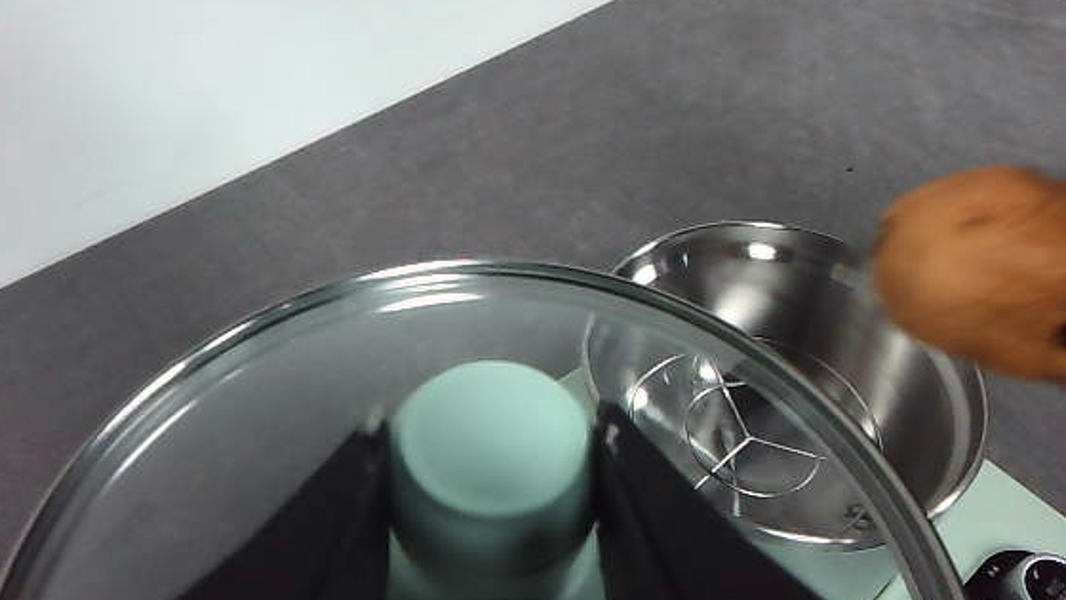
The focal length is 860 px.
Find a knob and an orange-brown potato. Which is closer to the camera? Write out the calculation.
Knob: at (1042, 593), depth: about 34.9 cm
Orange-brown potato: at (979, 260), depth: about 28.2 cm
Depths: 28.2 < 34.9
Closer to the camera: orange-brown potato
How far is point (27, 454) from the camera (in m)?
0.49
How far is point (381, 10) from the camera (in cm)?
64.9
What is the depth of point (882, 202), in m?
0.62
